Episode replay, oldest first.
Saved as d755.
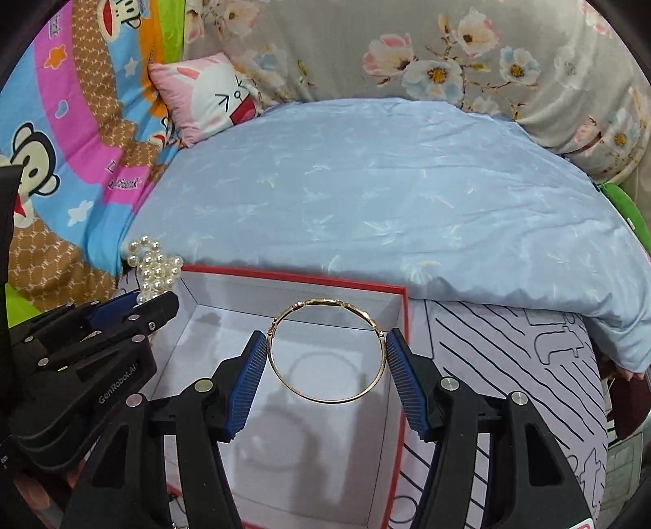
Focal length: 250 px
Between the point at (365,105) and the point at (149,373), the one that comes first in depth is the point at (149,373).
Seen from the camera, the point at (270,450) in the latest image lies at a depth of 16 centimeters.
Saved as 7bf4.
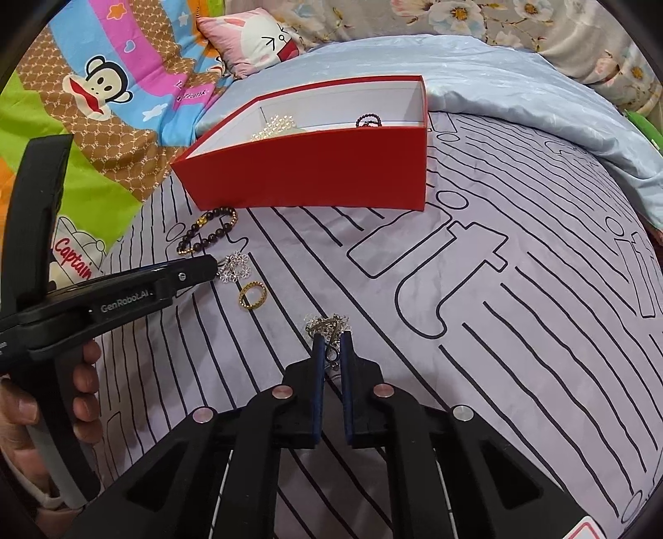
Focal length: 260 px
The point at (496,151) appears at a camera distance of 20 centimeters.
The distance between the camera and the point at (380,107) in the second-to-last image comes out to 70 centimeters.
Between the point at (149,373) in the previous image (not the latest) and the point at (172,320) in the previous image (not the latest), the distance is 17 centimeters.
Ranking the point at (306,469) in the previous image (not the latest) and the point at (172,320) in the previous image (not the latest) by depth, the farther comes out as the point at (172,320) in the previous image (not the latest).
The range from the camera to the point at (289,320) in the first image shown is 25 centimeters.
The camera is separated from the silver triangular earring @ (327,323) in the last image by 14 centimeters.
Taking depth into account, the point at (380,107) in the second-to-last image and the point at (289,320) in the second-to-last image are 78 centimeters apart.
